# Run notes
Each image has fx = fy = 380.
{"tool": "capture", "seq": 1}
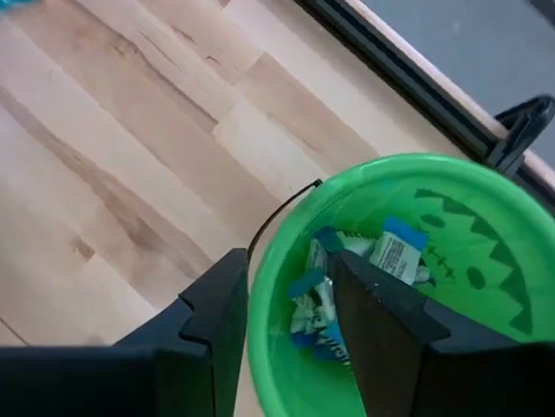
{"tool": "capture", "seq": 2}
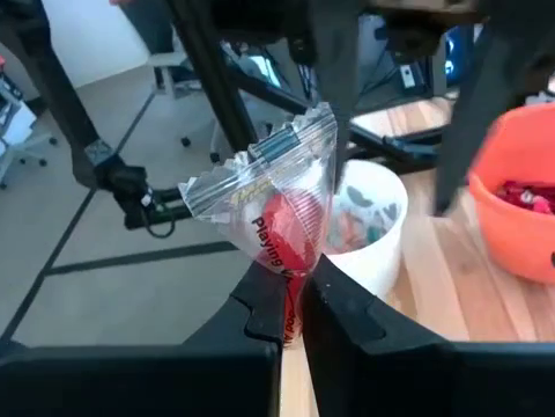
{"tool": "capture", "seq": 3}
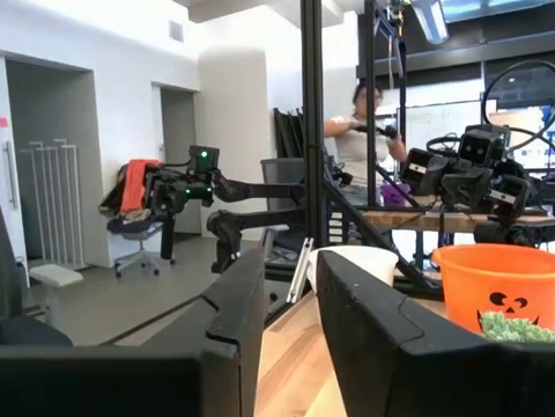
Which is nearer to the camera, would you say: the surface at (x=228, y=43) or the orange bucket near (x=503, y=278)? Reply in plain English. Of the surface at (x=228, y=43) and the orange bucket near (x=503, y=278), the lower depth value goes to the orange bucket near (x=503, y=278).
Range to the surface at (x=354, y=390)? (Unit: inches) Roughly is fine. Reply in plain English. The distance from the camera to the surface at (x=354, y=390) comes out to 3 in.
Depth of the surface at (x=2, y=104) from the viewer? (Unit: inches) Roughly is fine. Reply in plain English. From the viewpoint of this photo, the surface at (x=2, y=104) is 133 in away.
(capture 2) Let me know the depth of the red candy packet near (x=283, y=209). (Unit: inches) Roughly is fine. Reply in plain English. From where the picture was taken, the red candy packet near (x=283, y=209) is about 4 in away.
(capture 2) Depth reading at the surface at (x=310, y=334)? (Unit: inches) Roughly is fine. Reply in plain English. The camera is separated from the surface at (x=310, y=334) by 3 in.
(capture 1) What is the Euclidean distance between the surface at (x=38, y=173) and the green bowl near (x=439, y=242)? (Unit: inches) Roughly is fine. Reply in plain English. The surface at (x=38, y=173) and the green bowl near (x=439, y=242) are 12 in apart.
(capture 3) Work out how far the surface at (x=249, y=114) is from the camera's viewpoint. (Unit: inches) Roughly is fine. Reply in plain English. The distance from the camera to the surface at (x=249, y=114) comes out to 201 in.
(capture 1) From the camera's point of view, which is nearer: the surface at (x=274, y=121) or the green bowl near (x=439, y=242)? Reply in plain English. Weighing the surface at (x=274, y=121) against the green bowl near (x=439, y=242) for camera distance, the nearer is the green bowl near (x=439, y=242).
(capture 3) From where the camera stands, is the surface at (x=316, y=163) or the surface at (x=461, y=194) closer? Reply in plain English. Between the surface at (x=316, y=163) and the surface at (x=461, y=194), the one more in the foreground is the surface at (x=461, y=194).
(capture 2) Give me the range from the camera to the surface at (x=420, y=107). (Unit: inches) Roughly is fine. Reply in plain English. Seen from the camera, the surface at (x=420, y=107) lies at a depth of 27 in.
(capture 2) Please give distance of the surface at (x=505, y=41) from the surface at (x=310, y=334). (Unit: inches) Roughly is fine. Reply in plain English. The surface at (x=505, y=41) and the surface at (x=310, y=334) are 4 in apart.
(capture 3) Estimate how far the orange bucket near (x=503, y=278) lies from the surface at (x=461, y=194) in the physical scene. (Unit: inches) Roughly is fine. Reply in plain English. From the surface at (x=461, y=194) to the orange bucket near (x=503, y=278) it is 6 in.
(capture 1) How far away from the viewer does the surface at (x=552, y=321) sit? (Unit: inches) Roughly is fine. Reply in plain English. The range from the camera to the surface at (x=552, y=321) is 8 in.
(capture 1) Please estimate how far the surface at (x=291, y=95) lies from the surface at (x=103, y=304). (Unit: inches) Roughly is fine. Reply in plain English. The distance of the surface at (x=291, y=95) from the surface at (x=103, y=304) is about 9 in.
